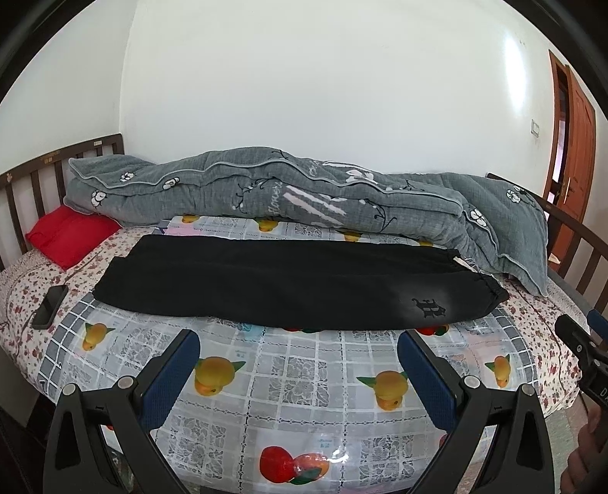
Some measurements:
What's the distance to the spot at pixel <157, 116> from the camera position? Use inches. About 31.9 in from the camera.
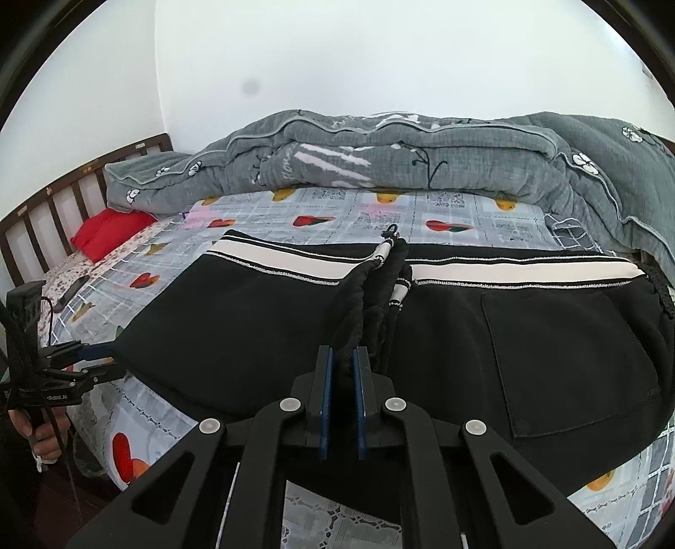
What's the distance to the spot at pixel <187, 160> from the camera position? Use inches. About 26.6 in from the camera.
